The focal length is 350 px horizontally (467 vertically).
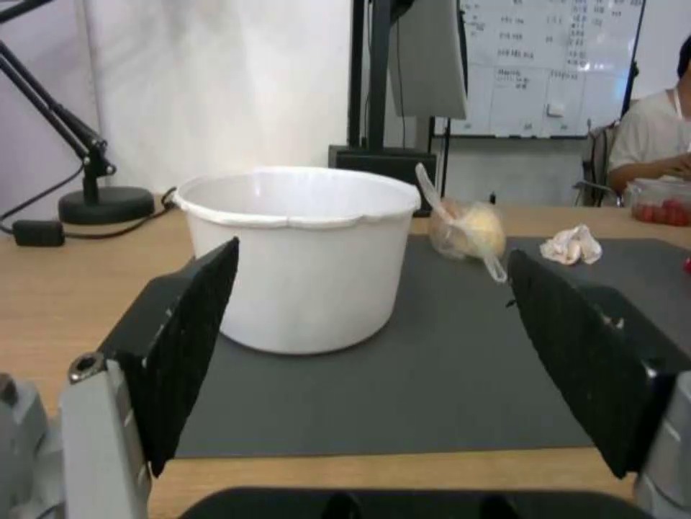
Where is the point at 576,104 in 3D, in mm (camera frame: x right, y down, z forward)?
(1944, -984, 2913)

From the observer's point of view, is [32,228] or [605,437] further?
[32,228]

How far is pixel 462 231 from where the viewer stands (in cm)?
48.1

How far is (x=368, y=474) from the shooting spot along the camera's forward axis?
0.685 feet

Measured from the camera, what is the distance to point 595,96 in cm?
291.7

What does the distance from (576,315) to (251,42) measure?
30.90 inches

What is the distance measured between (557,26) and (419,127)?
1.196 m

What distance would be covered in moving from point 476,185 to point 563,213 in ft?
8.317

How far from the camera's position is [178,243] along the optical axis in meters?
0.513

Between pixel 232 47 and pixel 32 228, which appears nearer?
pixel 32 228

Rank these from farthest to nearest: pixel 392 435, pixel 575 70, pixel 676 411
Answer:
pixel 575 70 → pixel 392 435 → pixel 676 411

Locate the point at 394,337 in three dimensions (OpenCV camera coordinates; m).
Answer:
(0.046, 0.053, 0.323)

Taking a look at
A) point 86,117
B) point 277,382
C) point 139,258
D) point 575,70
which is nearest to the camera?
point 277,382

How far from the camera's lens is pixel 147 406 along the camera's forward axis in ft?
0.256

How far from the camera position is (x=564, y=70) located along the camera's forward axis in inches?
111.17

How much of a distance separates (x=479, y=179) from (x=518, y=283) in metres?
3.316

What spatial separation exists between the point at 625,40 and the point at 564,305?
3753mm

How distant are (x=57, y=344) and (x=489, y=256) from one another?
0.458m

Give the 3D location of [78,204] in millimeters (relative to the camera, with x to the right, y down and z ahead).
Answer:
(-442, -69, 572)

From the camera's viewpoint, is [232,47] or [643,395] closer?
[643,395]

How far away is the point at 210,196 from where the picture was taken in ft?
1.204

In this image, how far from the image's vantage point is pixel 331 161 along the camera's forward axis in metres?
0.694

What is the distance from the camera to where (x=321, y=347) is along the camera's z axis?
11.35 inches
